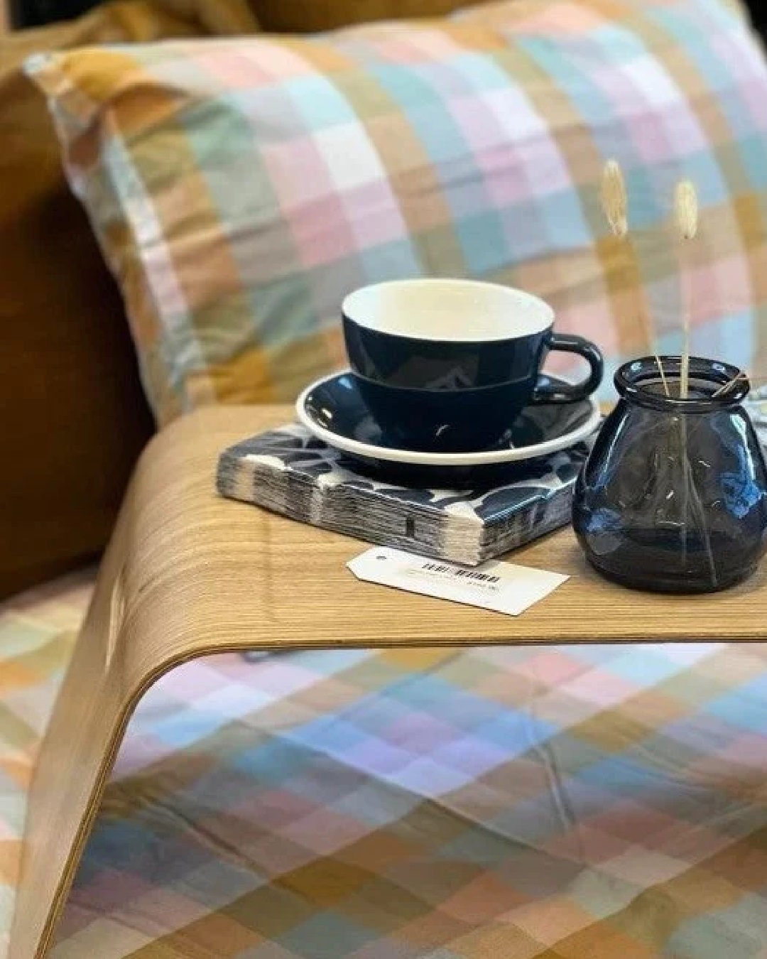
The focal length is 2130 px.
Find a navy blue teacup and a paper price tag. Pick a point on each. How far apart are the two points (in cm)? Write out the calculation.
Navy blue teacup: pixel (455, 359), depth ≈ 102.6 cm
Paper price tag: pixel (457, 580), depth ≈ 98.5 cm
Offset in the image plane ≈ 10.4 cm
Depth offset = 102.6 - 98.5 = 4.1 cm
Distance = √(offset in the image plane² + depth offset²) = √(10.4² + 4.1²) = 11.2 cm
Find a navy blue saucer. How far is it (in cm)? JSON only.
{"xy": [440, 470], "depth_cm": 103.9}
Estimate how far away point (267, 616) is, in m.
0.957
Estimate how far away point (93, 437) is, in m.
1.322
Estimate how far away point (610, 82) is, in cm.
139.1
